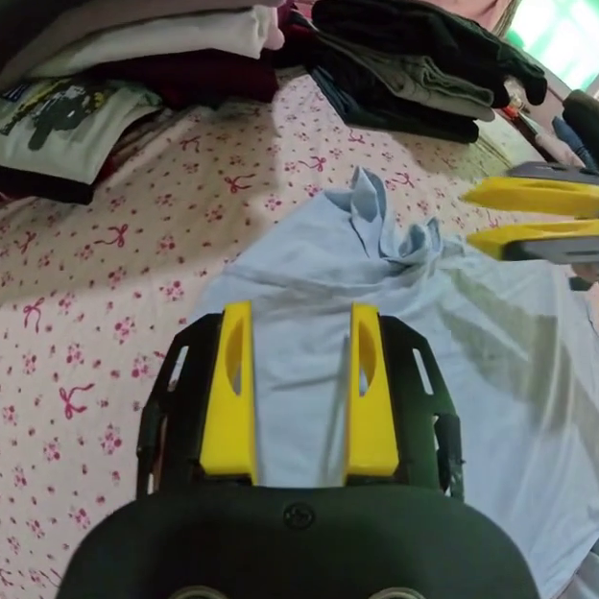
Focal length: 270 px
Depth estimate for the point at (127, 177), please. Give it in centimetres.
24.0 centimetres

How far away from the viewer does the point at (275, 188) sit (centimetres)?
26.1 centimetres

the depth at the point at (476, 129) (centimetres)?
36.9 centimetres

